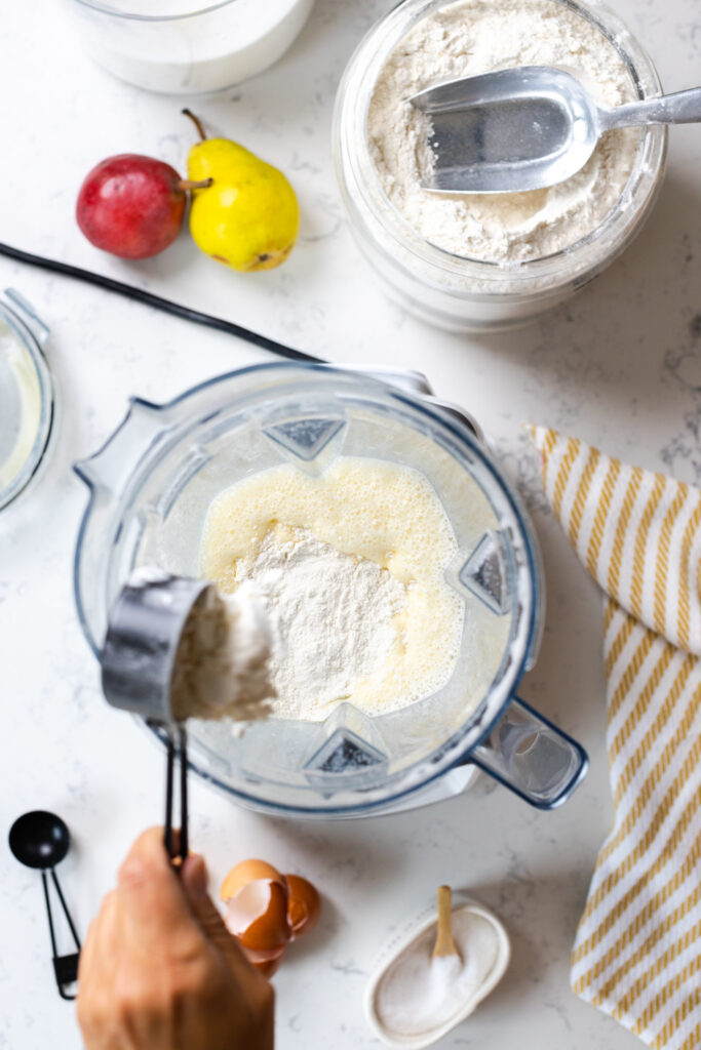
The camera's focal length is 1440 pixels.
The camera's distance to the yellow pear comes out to 0.804 meters.
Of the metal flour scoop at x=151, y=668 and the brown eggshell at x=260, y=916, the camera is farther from the brown eggshell.
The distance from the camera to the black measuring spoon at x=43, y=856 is 0.852 meters.
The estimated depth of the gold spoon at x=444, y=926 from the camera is 0.840 meters.
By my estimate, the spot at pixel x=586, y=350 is 0.871 meters from the camera.
